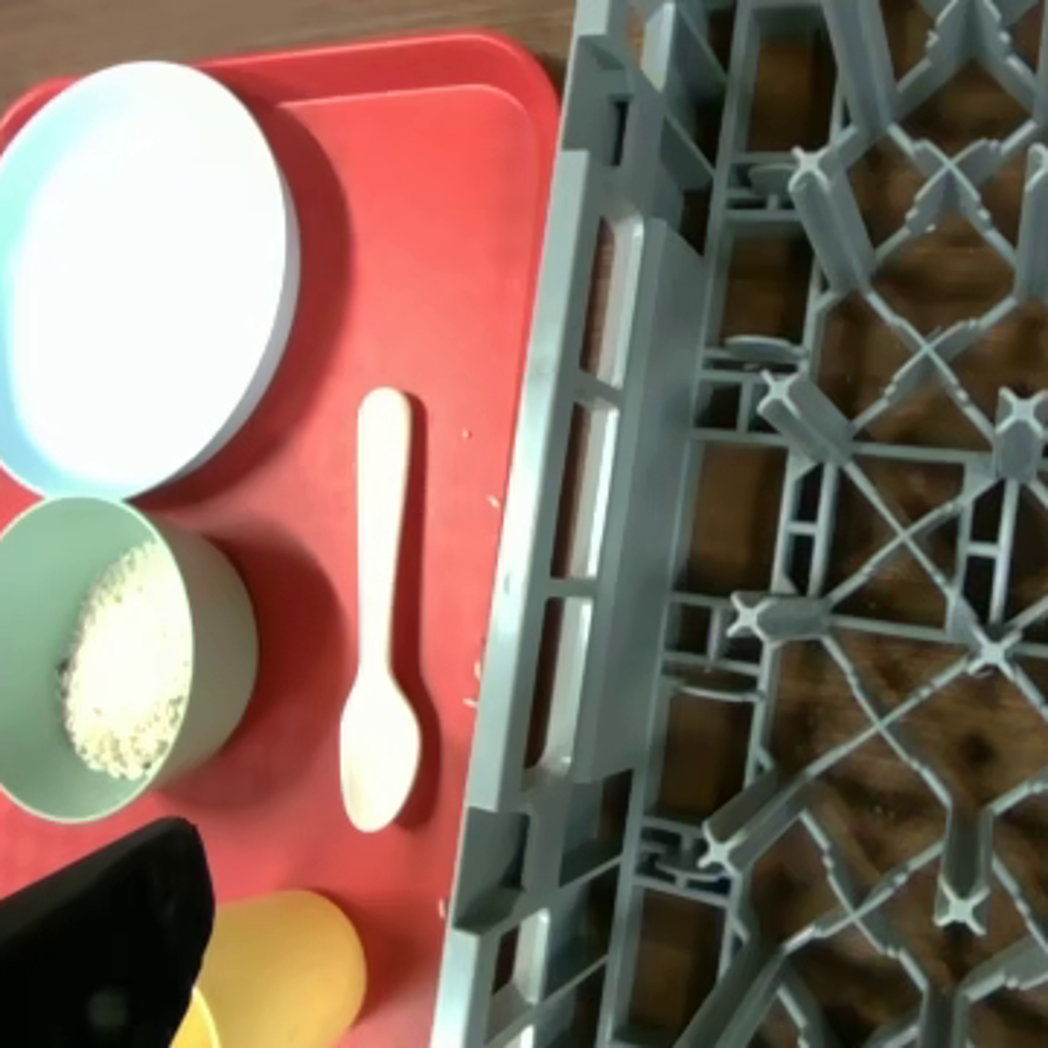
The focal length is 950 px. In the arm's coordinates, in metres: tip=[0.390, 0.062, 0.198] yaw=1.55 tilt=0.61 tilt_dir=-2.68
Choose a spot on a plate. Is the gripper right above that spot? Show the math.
Plate: pixel (126, 272)
Where the gripper would land: (863, 702)
Offset right in the image ≈ -0.312 m
Offset up in the image ≈ 0.171 m
Image right, in the arm's axes = (cos(yaw), sin(yaw)) = (cos(1.55), sin(1.55)) = (0.021, 1.000)
Image up, in the arm's axes = (-sin(yaw), cos(yaw)) = (-1.000, 0.021)
Move = offset right × image right + offset up × image up = -0.312 × (0.021, 1.000) + 0.171 × (-1.000, 0.021) = (-0.178, -0.308) m
Goal = tip + move = (0.390, 0.062) + (-0.178, -0.308) = (0.212, -0.246) m
Distance to move = √((-0.178)² + (-0.308)²) = 0.356 m
Lined up (within 0.02 m)? 0.356 ≥ 0.02, so no
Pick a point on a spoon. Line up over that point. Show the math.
Spoon: pixel (379, 746)
Where the gripper would land: (863, 702)
Offset right in the image ≈ -0.172 m
Offset up in the image ≈ -0.023 m
Image right, in the arm's axes = (cos(yaw), sin(yaw)) = (cos(1.55), sin(1.55)) = (0.021, 1.000)
Image up, in the arm's axes = (-sin(yaw), cos(yaw)) = (-1.000, 0.021)
Move = offset right × image right + offset up × image up = -0.172 × (0.021, 1.000) + (-0.023) × (-1.000, 0.021) = (0.019, -0.172) m
Goal = tip + move = (0.390, 0.062) + (0.019, -0.172) = (0.409, -0.110) m
Distance to move = √(0.019² + (-0.172)²) = 0.173 m
Lined up to begin with (within 0.02 m)? 0.173 ≥ 0.02, so no
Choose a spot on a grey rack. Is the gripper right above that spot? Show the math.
Grey rack: pixel (650, 391)
Where the gripper would land: (863, 702)
Offset right in the image ≈ -0.056 m
Offset up in the image ≈ 0.090 m
Image right, in the arm's axes = (cos(yaw), sin(yaw)) = (cos(1.55), sin(1.55)) = (0.021, 1.000)
Image up, in the arm's axes = (-sin(yaw), cos(yaw)) = (-1.000, 0.021)
Move = offset right × image right + offset up × image up = -0.056 × (0.021, 1.000) + 0.090 × (-1.000, 0.021) = (-0.091, -0.054) m
Goal = tip + move = (0.390, 0.062) + (-0.091, -0.054) = (0.299, 0.008) m
Distance to move = √((-0.091)² + (-0.054)²) = 0.106 m
Lined up (within 0.02 m)? 0.106 ≥ 0.02, so no
